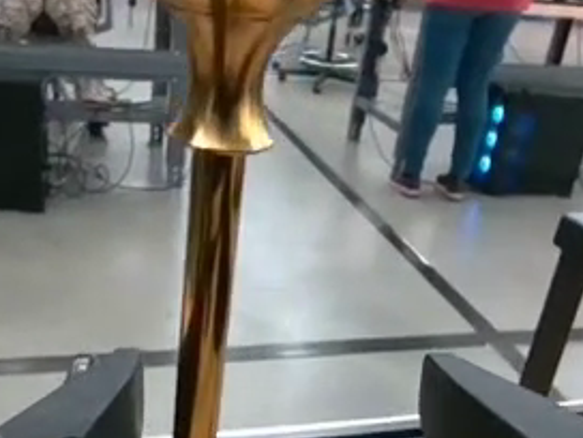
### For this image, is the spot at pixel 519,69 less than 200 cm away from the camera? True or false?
False.

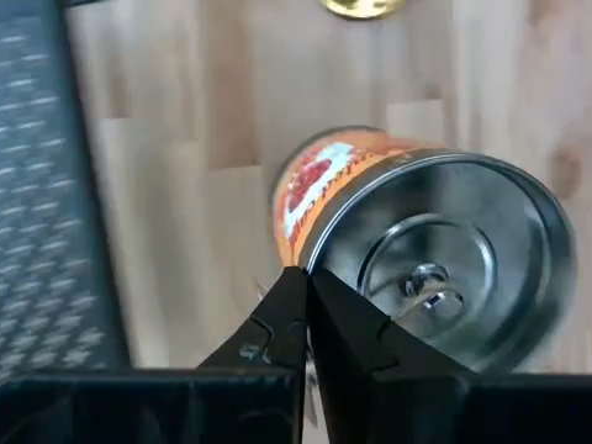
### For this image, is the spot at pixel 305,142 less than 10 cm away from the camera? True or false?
False.

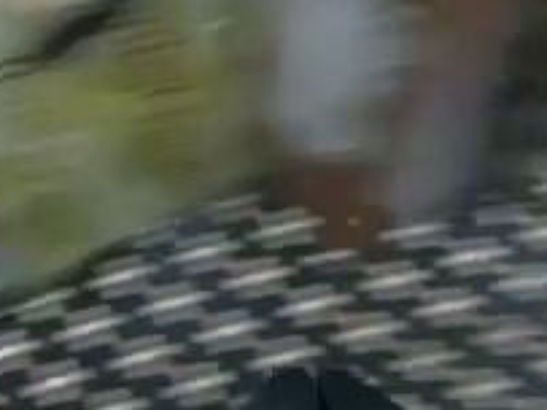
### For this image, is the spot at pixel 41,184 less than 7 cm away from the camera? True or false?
False.

